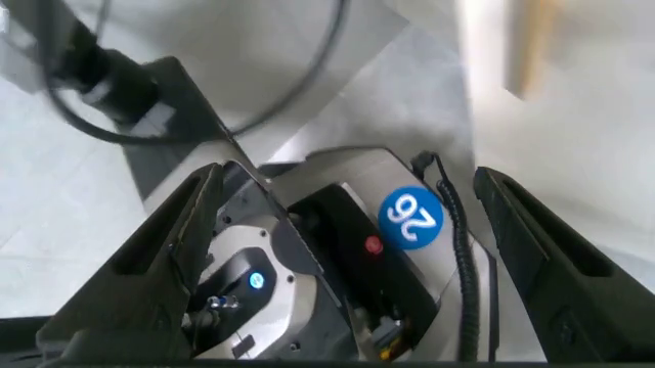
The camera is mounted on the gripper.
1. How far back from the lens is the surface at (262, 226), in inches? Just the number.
18.6
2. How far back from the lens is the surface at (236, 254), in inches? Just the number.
18.0
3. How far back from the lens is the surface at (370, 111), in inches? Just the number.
34.9
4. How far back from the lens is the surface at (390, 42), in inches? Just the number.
34.7
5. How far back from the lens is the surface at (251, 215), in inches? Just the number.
19.1
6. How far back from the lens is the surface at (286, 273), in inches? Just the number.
17.6
